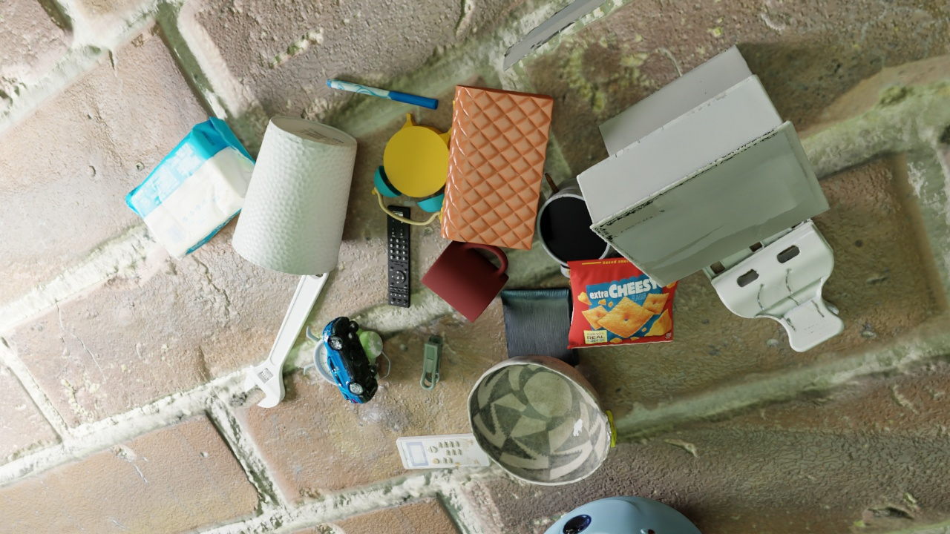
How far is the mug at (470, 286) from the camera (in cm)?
83.2
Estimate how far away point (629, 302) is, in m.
0.78
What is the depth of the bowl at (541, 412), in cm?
85.3
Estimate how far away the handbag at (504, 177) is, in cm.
78.2
